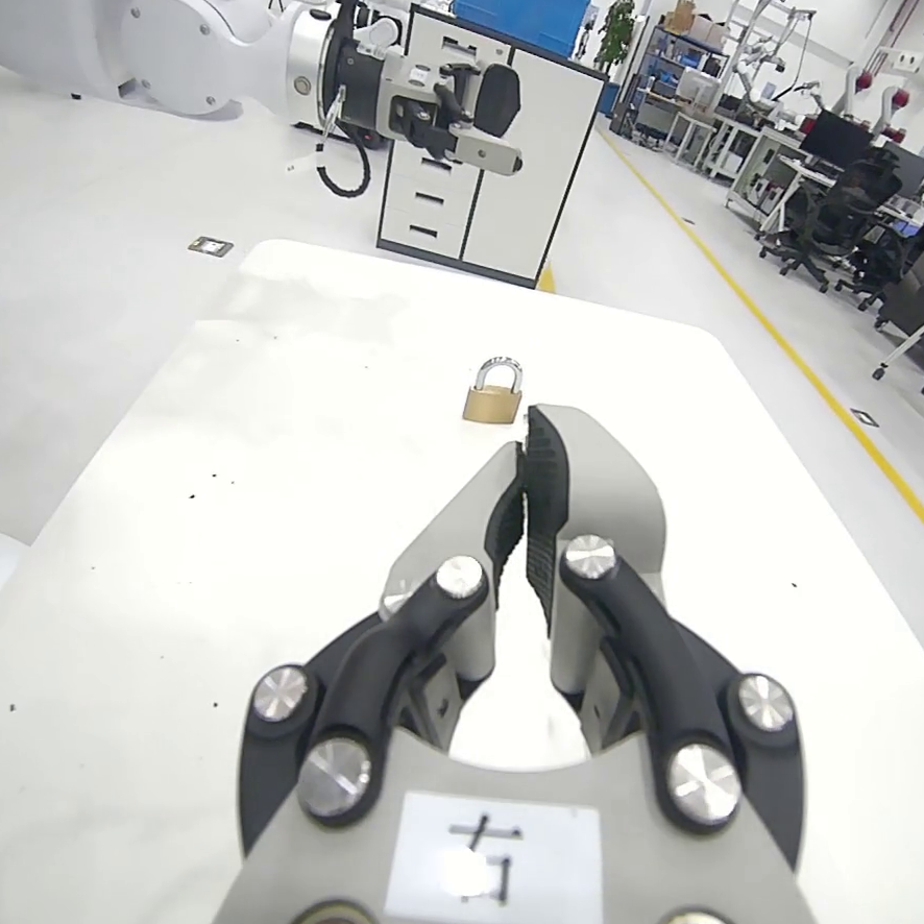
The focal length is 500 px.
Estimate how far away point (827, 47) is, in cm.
508.6
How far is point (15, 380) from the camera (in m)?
1.20
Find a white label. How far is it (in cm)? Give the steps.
Position in the image: (468, 860)
Edges: (394, 854), (602, 873)
Apparent size = √((602 − 394)² + (873 − 854)²) = 209 px
Physical size ≈ 2.2 cm
Distance = focal length × physical size ÷ apparent size = 500 × 2.2 ÷ 209 = 5.3 cm
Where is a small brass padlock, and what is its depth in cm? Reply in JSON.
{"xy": [487, 402], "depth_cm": 41.9}
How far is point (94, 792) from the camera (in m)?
0.19
